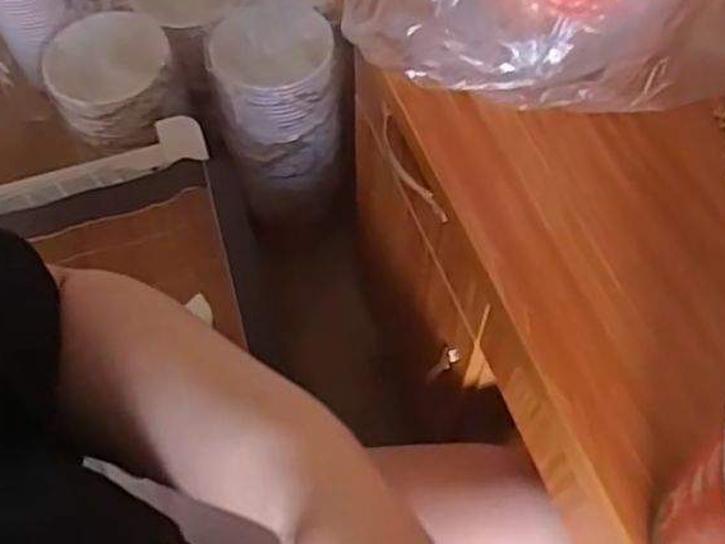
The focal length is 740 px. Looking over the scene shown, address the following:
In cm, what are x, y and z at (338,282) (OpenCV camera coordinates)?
(-4.0, 1.7, 123.1)

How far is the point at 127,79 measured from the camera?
0.894m

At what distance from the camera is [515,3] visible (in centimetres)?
46.4

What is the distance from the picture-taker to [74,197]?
826mm

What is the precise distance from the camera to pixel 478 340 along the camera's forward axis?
60.7 centimetres

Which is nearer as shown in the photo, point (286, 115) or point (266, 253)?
point (286, 115)

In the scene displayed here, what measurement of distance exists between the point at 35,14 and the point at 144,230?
0.486m

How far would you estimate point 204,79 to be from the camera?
3.390 feet

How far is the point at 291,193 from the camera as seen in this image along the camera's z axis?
109.5 cm

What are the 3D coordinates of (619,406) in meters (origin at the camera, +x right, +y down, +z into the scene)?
(0.139, 0.073, 0.411)

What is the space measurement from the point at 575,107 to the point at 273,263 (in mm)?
811

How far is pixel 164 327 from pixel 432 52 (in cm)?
25.3

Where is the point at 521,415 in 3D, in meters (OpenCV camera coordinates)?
(0.117, 0.106, 0.561)

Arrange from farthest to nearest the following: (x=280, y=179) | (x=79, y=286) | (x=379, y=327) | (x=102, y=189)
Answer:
(x=379, y=327) → (x=280, y=179) → (x=102, y=189) → (x=79, y=286)

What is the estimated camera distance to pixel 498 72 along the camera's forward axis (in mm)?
481

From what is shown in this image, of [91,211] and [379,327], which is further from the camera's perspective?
[379,327]

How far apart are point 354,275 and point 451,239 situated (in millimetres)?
629

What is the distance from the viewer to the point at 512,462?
62.8 cm

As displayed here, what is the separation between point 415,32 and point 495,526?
38.3cm

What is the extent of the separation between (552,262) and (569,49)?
13.5 cm

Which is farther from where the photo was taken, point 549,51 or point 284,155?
point 284,155

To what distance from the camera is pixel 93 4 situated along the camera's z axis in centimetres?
94.9

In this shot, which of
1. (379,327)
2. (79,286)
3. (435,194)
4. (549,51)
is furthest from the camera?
(379,327)
